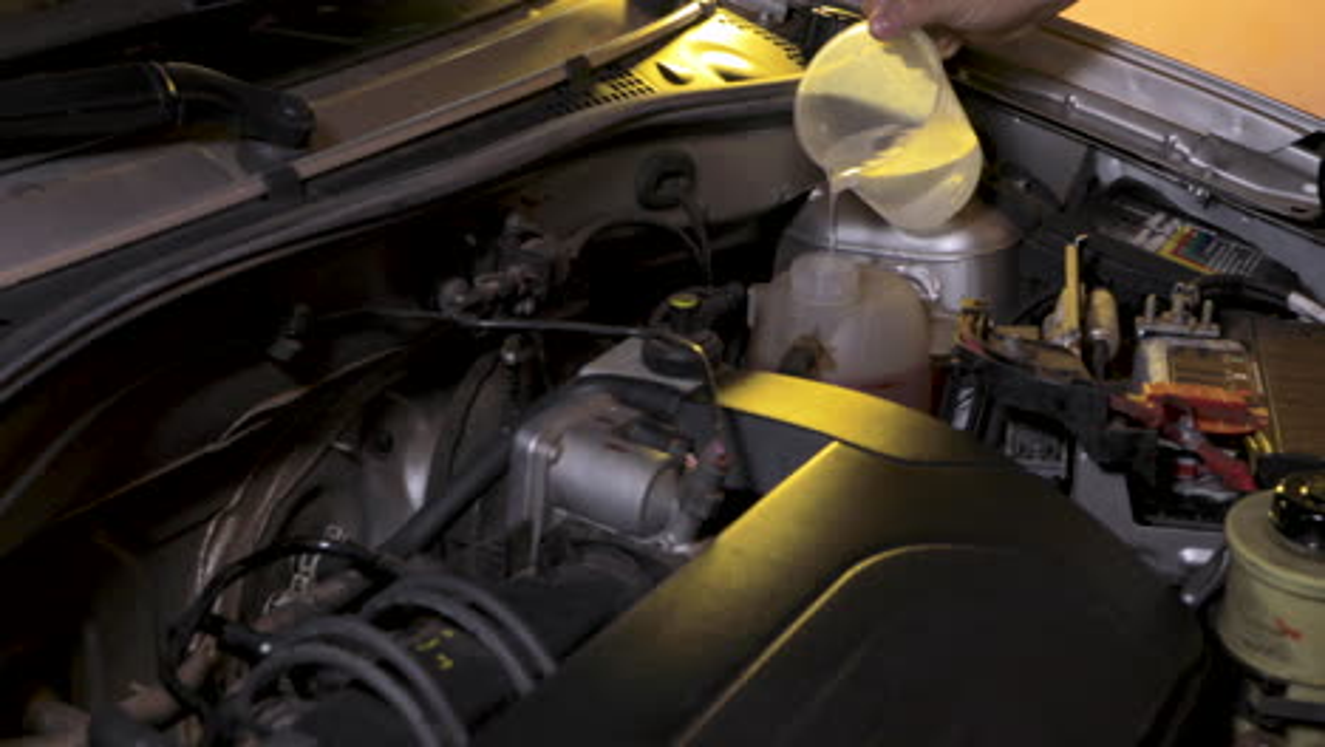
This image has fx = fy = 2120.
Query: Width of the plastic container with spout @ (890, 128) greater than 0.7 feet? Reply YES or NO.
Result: NO.
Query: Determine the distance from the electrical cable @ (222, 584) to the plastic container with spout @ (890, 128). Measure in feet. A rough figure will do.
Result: 2
